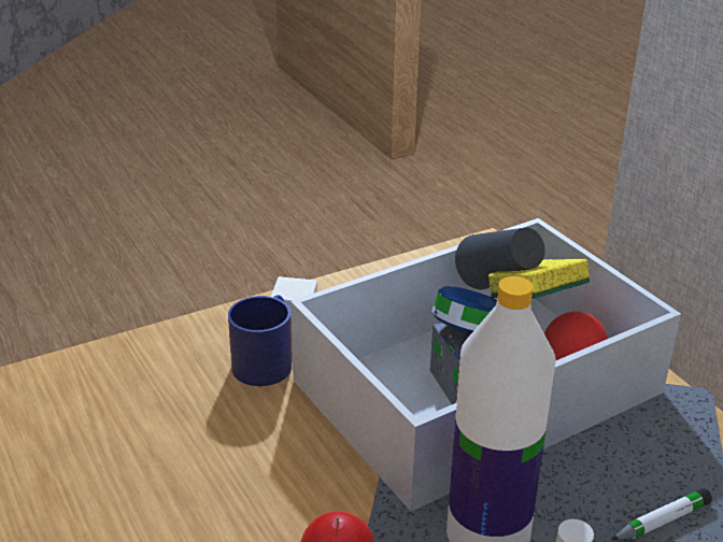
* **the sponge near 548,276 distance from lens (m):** 1.23
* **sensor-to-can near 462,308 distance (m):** 1.20
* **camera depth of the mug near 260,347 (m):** 1.26
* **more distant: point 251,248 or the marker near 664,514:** point 251,248
